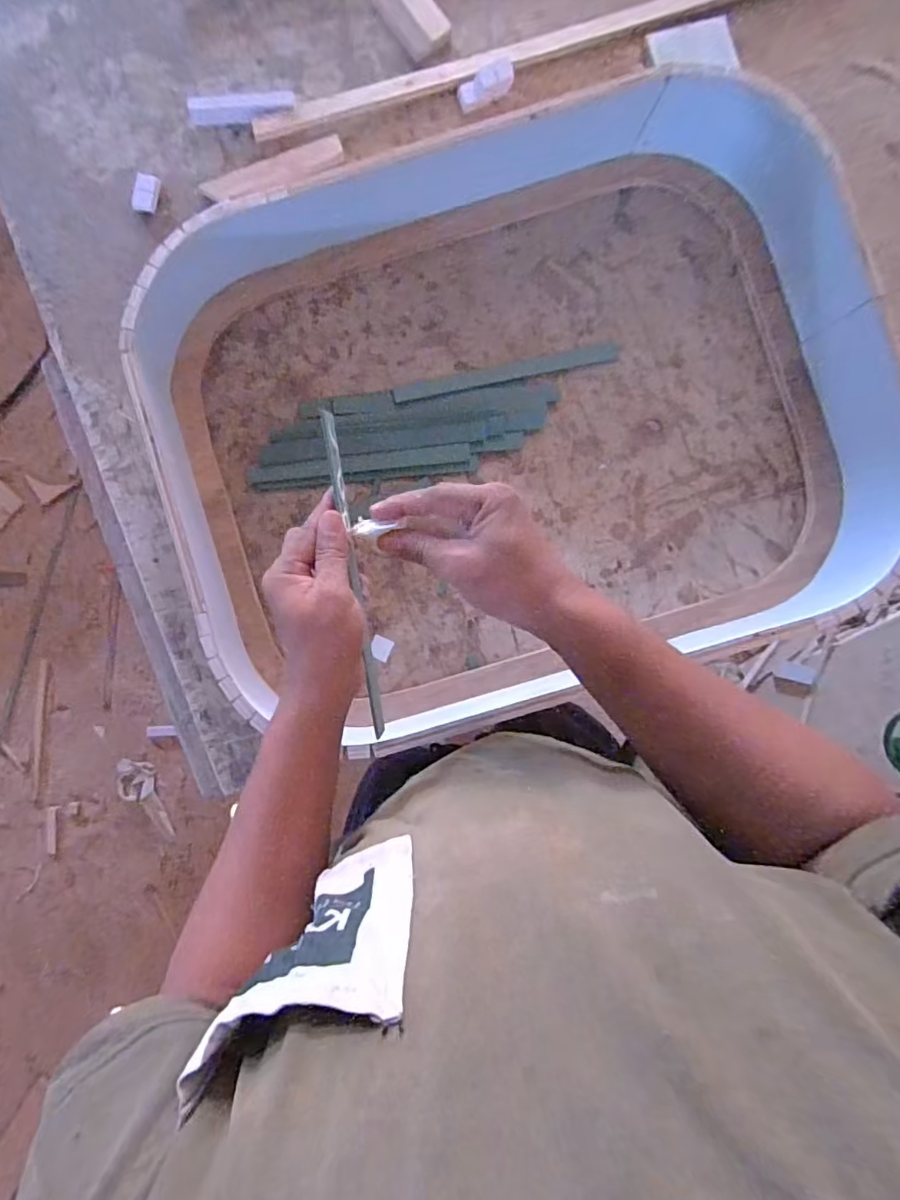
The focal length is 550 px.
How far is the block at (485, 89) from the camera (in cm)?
60.5
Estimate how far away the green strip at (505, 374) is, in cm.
61.1
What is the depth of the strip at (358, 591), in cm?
42.3
